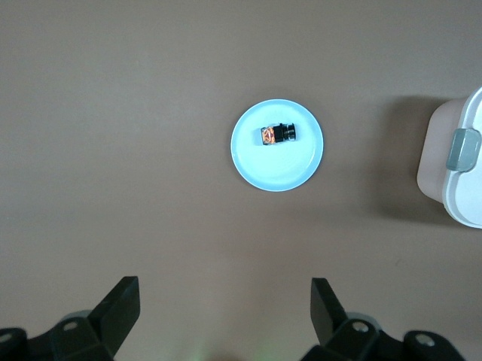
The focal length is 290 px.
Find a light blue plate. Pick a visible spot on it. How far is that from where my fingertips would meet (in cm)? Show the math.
Where the fingertips would meet: pixel (225, 293), depth ~ 16.4 cm
Light blue plate: pixel (279, 167), depth ~ 61.0 cm
Forward = object depth - fingertip depth = 61.0 - 16.4 = 44.6 cm
Right of the fingertips ~ 8.4 cm
Down from the fingertips ~ -9.6 cm
Distance = sqrt(forward**2 + right**2 + down**2) = sqrt(44.6**2 + 8.4**2 + (-9.6)**2) = 46.4 cm
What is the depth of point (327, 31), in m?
0.567
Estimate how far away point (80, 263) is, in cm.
67.1
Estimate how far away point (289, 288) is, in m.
0.662
